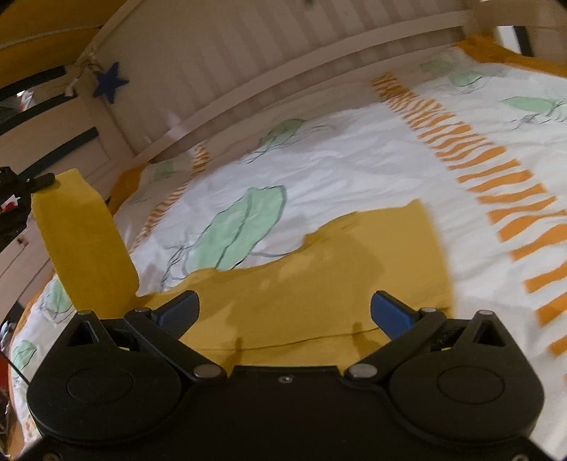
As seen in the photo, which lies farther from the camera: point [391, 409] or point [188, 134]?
Point [188, 134]
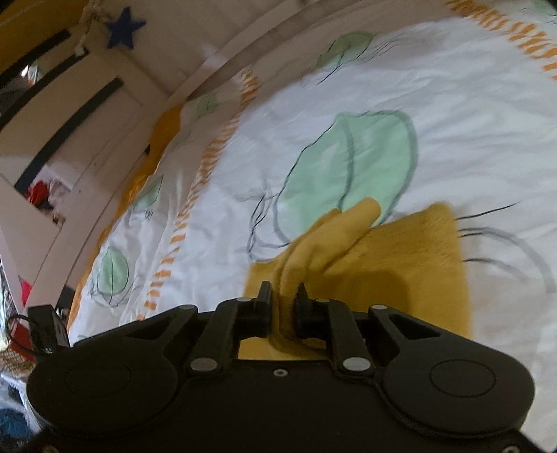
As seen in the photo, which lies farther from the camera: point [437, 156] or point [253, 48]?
Point [253, 48]
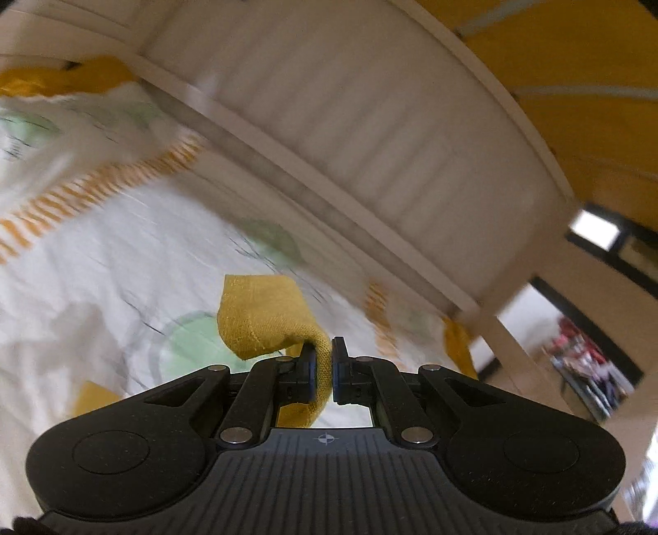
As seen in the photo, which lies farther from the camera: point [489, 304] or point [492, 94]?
Point [489, 304]
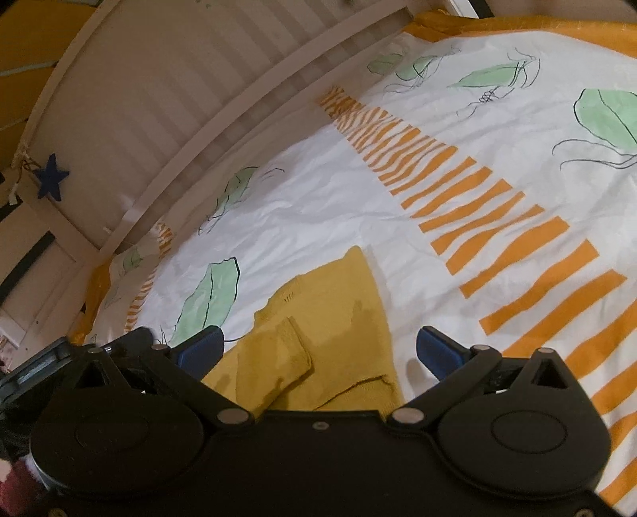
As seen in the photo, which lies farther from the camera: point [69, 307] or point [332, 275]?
Point [69, 307]
